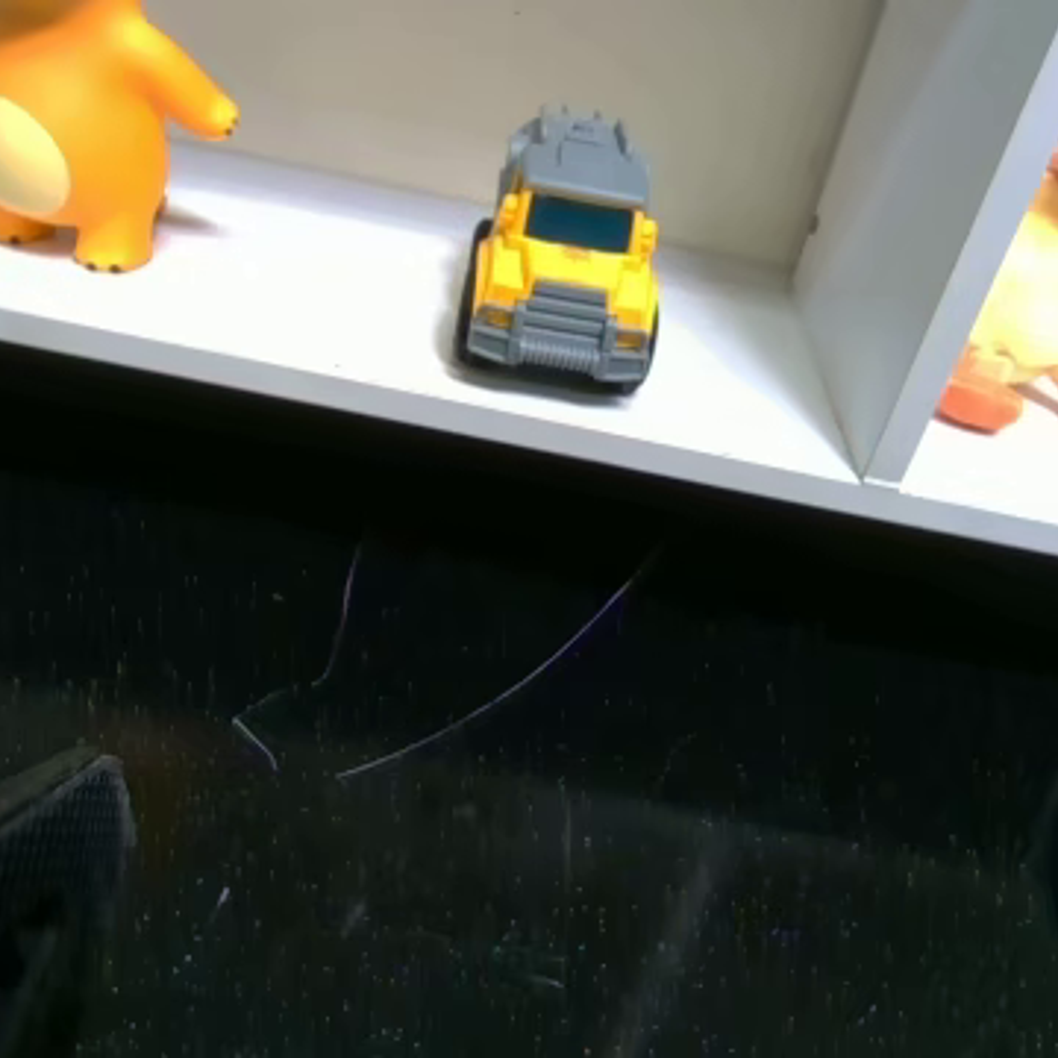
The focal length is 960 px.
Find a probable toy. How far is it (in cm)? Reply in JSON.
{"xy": [556, 318], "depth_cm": 28.7}
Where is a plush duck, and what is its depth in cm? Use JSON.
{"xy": [1033, 327], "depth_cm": 35.4}
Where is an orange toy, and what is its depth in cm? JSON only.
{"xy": [80, 77], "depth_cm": 28.9}
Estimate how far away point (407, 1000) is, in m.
0.236
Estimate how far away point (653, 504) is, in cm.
44.8
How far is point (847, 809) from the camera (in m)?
0.317
